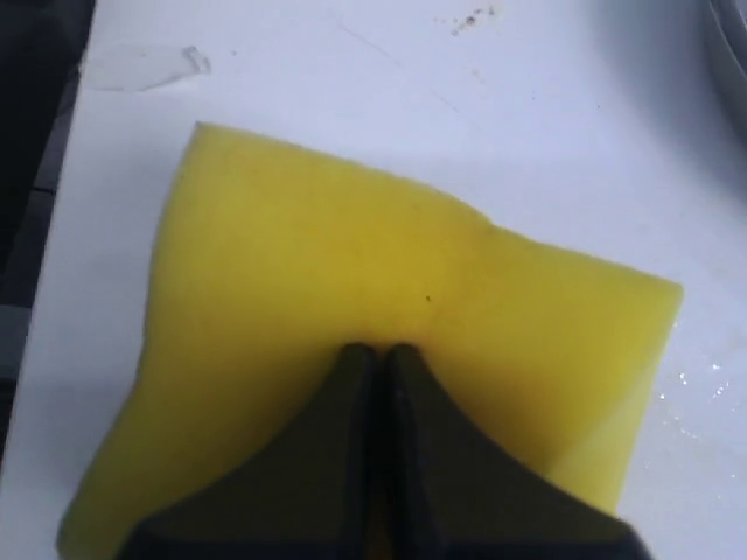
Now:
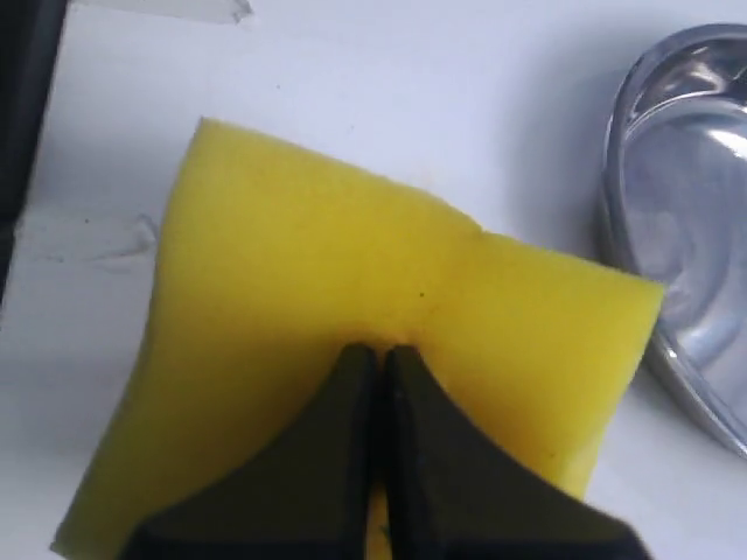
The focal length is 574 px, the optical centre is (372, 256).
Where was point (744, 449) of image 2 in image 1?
out of view
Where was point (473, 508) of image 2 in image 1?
on the gripper
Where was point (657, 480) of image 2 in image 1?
out of view
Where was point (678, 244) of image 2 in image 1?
out of view
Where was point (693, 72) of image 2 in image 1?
out of view
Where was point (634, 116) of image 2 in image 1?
out of view
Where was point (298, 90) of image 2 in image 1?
out of view
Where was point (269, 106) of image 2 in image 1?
out of view
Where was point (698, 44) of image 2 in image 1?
out of view
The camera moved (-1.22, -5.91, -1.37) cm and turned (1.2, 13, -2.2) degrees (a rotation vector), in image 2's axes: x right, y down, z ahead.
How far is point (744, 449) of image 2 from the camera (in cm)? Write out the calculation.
Match in image 1: out of view, so can't triangulate
Depth ≈ 21.7 cm
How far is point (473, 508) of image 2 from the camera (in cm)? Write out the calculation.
Match in image 1: it moves with the camera, so can't triangulate
Depth ≈ 6.1 cm
